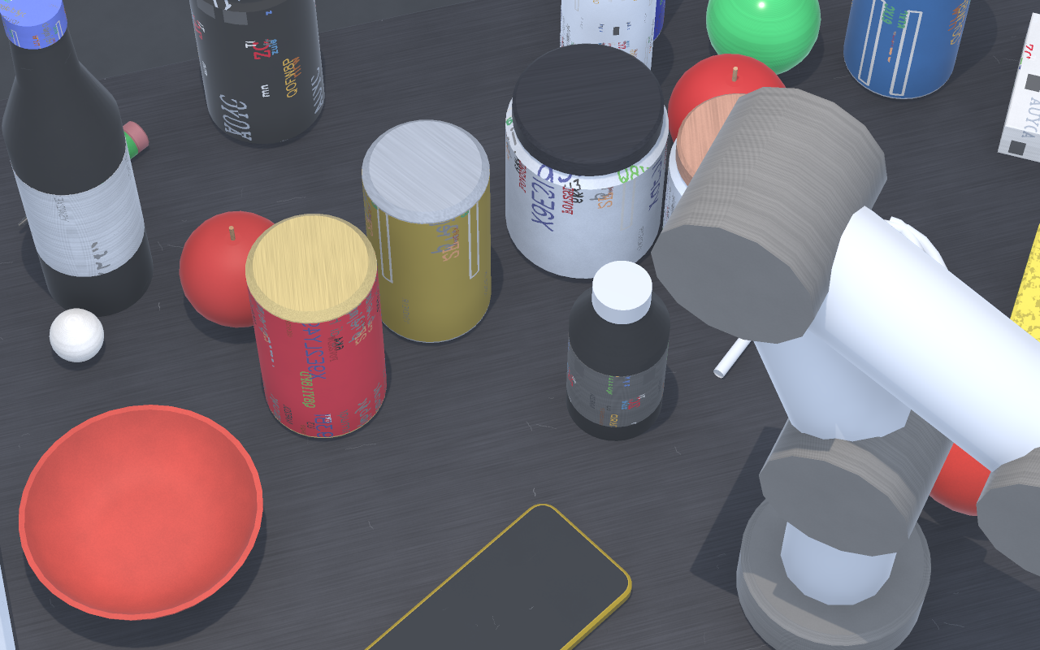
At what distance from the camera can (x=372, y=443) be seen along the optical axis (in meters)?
1.27

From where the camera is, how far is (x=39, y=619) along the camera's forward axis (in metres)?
1.22

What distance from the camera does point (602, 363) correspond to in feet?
3.98

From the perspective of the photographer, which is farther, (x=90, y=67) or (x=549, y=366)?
(x=90, y=67)

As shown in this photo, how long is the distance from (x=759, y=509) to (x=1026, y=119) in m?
0.31

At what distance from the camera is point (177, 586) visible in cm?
122.3

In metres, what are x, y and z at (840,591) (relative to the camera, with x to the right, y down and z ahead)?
(0.158, 0.132, 1.174)

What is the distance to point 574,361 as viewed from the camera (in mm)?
1234

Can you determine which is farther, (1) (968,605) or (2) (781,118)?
(1) (968,605)

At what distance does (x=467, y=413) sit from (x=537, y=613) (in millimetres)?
129

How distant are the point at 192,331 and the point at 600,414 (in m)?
0.23

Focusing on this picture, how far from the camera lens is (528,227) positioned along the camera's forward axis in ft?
4.29

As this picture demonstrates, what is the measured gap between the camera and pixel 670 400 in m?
1.29

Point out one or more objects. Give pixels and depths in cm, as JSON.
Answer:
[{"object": "can", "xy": [318, 324], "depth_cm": 117.8}, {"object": "bottle", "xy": [72, 166], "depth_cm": 120.3}]

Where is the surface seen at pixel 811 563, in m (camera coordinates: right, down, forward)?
(0.142, 0.116, 1.161)

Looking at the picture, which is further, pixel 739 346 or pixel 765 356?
pixel 739 346

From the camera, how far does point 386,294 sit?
128.1 cm

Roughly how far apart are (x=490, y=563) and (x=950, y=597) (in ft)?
0.78
